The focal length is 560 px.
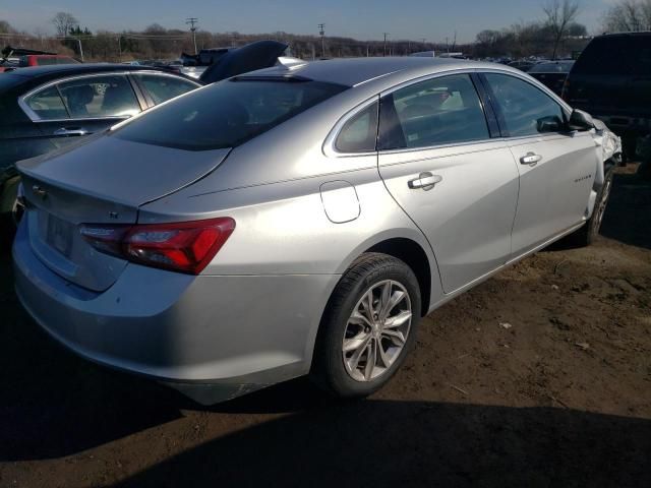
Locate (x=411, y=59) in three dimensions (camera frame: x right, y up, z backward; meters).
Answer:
(0.52, 1.11, -3.36)

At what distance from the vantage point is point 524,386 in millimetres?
2877

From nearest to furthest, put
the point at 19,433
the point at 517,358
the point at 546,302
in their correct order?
the point at 19,433
the point at 517,358
the point at 546,302

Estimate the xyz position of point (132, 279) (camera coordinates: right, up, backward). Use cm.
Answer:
(-71, -13, -206)

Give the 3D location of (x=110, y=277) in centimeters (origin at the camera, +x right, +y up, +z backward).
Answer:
(-82, -13, -212)

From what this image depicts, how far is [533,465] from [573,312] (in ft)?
5.38

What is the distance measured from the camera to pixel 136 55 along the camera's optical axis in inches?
1583

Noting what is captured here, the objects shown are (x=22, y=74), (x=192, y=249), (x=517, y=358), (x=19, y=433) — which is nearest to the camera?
(x=192, y=249)

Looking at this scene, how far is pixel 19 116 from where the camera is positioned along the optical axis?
442 centimetres

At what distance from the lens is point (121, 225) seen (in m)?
2.08

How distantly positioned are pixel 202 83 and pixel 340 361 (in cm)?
470

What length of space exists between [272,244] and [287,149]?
0.47 m

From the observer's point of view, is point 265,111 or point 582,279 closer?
point 265,111

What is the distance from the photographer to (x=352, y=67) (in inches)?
123

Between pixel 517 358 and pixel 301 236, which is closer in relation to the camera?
pixel 301 236

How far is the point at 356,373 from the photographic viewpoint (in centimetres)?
270

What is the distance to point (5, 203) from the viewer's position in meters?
4.30

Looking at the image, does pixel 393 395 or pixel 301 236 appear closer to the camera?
pixel 301 236

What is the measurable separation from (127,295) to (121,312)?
68mm

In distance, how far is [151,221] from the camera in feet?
6.66

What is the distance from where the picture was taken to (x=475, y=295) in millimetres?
3982

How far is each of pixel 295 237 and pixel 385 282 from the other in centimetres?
64

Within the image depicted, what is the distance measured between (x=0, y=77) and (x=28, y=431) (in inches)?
138
